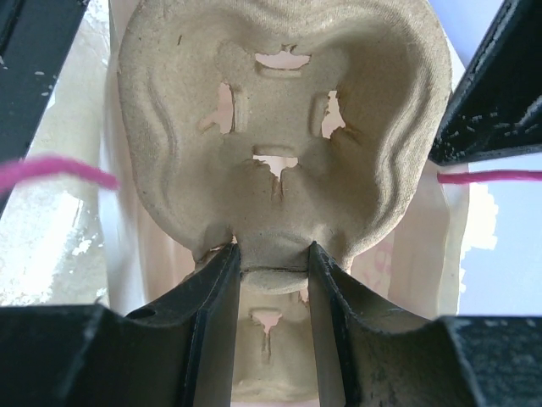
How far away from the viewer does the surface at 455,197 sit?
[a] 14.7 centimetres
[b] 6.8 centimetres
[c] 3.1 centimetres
[a] 14.7 centimetres
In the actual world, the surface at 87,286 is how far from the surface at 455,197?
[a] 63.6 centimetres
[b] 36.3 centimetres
[b] 36.3 centimetres
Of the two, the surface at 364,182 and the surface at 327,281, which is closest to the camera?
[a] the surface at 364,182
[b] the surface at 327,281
[b] the surface at 327,281
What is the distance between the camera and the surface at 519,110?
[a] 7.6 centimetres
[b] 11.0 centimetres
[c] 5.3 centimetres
[b] 11.0 centimetres
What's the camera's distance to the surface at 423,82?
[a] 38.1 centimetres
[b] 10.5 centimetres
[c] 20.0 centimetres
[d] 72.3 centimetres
[b] 10.5 centimetres
